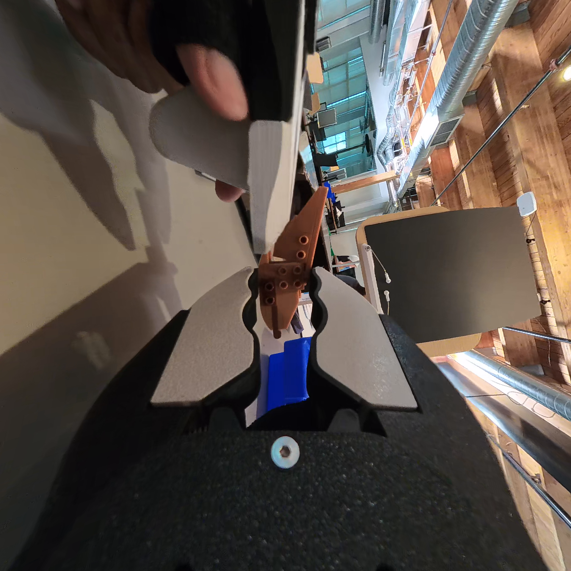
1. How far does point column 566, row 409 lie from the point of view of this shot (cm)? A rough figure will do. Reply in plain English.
Somewhere near 227 cm.
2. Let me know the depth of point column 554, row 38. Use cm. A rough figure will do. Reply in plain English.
Roughly 254 cm.
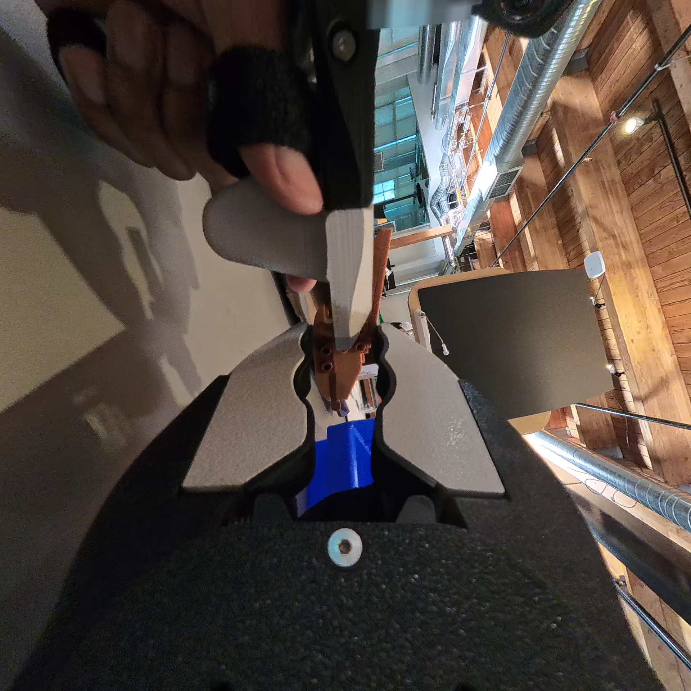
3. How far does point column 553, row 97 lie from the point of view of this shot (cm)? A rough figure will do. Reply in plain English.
Somewhere near 317 cm.
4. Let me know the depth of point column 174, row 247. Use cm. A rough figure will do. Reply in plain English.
Roughly 16 cm.
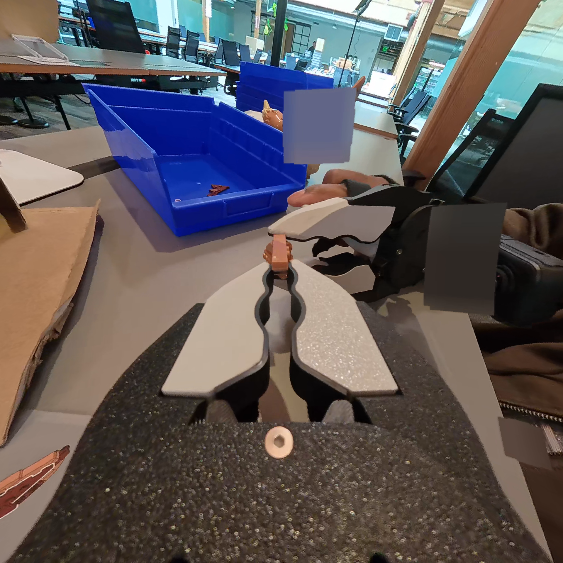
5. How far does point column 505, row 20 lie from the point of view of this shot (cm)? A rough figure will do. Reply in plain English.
Somewhere near 108 cm.
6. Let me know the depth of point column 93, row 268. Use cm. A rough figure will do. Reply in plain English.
Roughly 24 cm.
